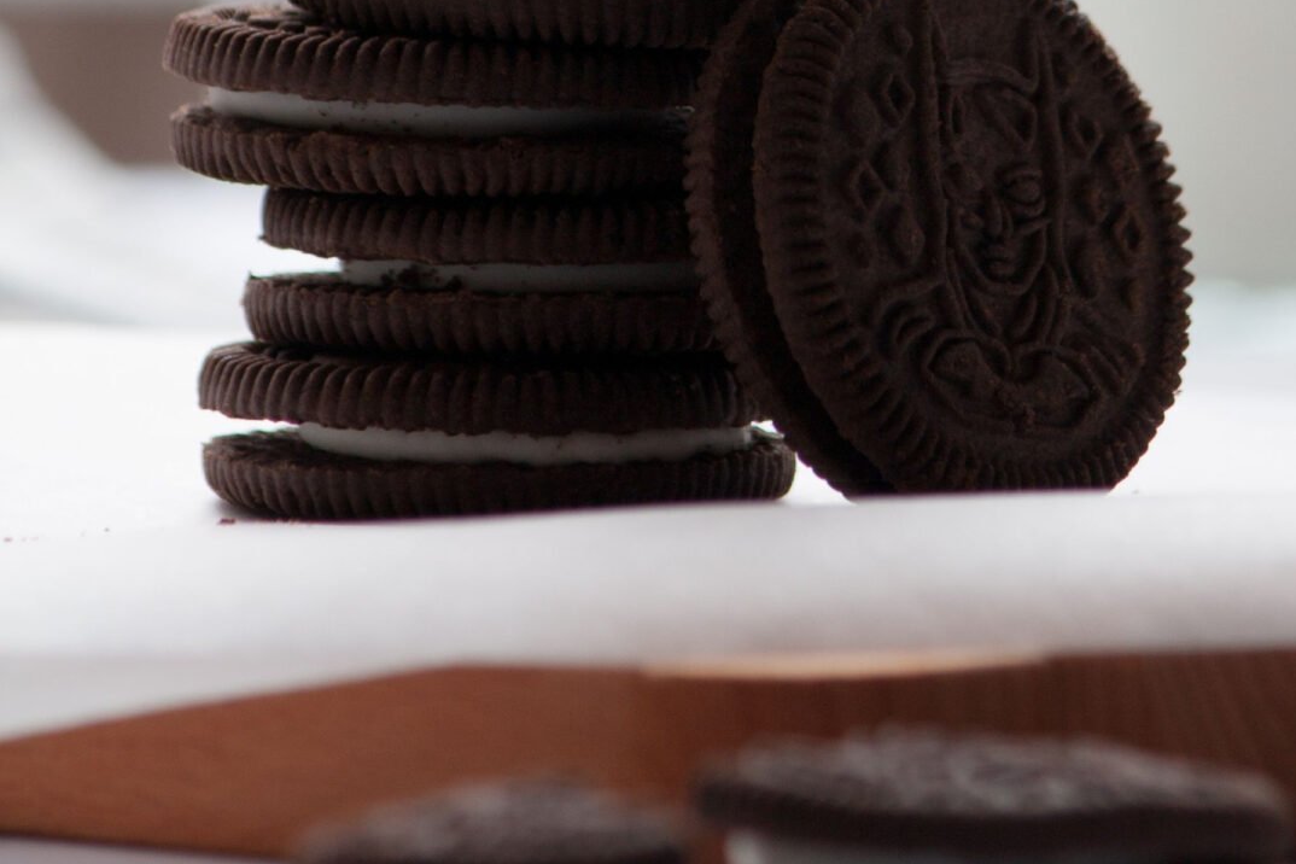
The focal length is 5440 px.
[INFO] nearest pick (the blurred cookie in foreground at pixel x=987, y=846, the spot at x=544, y=360): The blurred cookie in foreground at pixel x=987, y=846.
[INFO] the spot at x=959, y=134 depth: 17.1 in.
[INFO] the spot at x=507, y=648 depth from viewpoint: 15.2 in.
